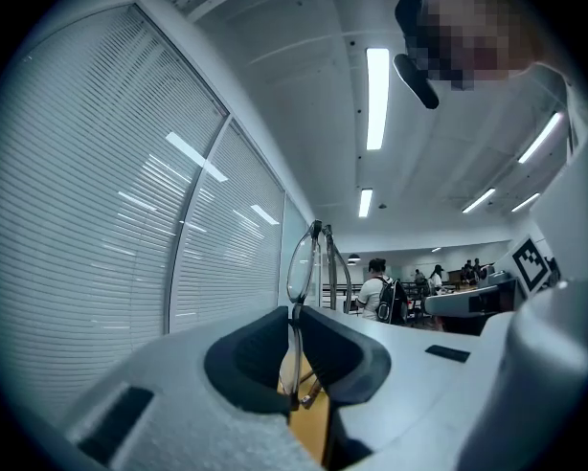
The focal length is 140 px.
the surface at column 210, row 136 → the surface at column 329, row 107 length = 1.82 m
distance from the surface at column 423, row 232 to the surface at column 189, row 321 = 5.47 m
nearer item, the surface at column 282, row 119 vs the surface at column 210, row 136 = the surface at column 210, row 136
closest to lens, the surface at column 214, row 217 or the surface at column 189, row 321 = the surface at column 189, row 321
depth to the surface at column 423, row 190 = 3.02 m
